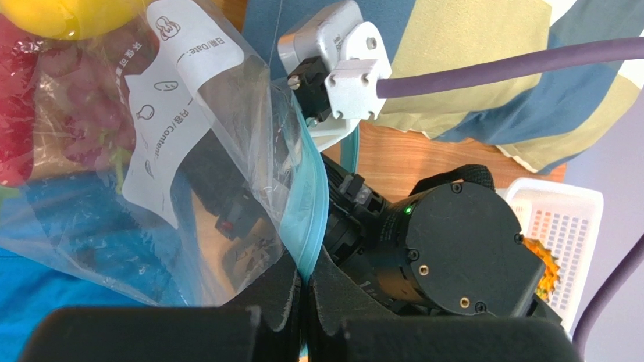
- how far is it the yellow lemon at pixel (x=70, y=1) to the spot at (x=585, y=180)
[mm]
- 874 mm or so.
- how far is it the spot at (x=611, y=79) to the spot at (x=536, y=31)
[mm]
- 197 mm or so.
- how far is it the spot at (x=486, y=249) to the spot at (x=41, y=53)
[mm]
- 261 mm or so.
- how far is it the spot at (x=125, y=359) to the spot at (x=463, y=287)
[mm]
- 147 mm or so.
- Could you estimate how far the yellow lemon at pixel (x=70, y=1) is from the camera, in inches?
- Estimated at 7.8 in.
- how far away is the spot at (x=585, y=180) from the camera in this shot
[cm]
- Approximately 76.5 cm.
